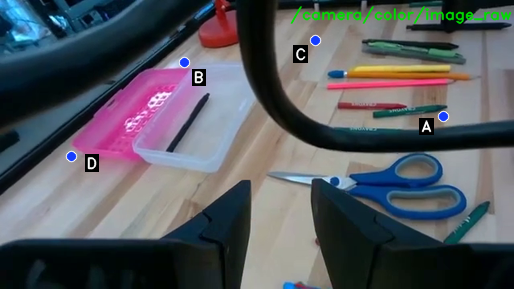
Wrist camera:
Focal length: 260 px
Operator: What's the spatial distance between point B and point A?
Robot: 0.504 m.
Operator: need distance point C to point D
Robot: 0.500 m.
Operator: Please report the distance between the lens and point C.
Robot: 0.520 m.
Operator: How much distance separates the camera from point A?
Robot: 0.318 m.
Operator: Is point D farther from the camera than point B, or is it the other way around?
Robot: Point B.
